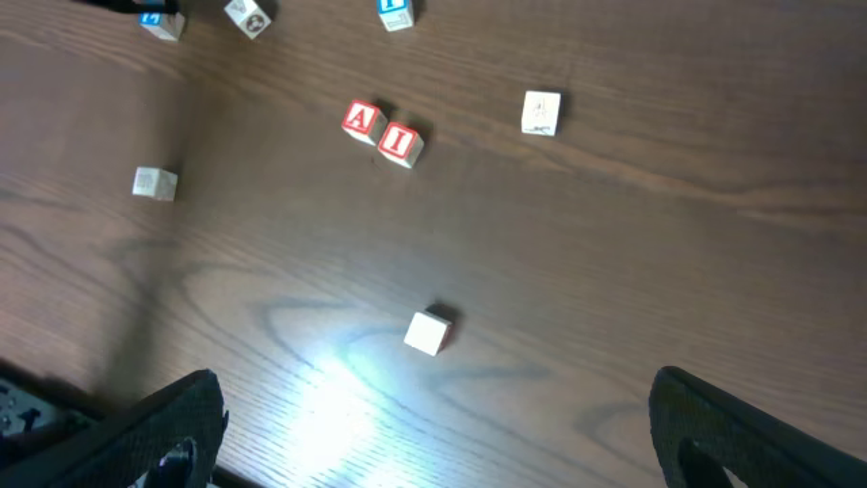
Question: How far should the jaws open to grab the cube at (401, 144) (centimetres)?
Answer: 3.7

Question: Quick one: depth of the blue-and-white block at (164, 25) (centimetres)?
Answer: 49.5

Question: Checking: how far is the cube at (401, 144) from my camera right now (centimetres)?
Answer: 41.2

